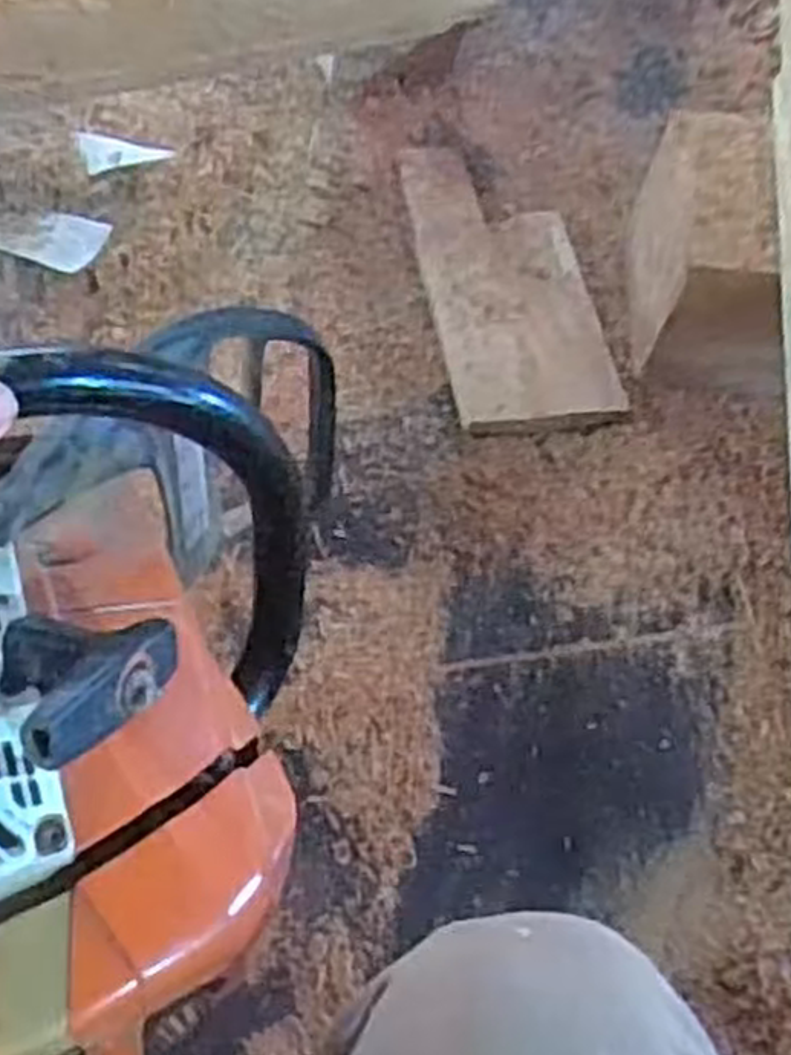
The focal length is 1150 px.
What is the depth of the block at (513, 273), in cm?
111.3
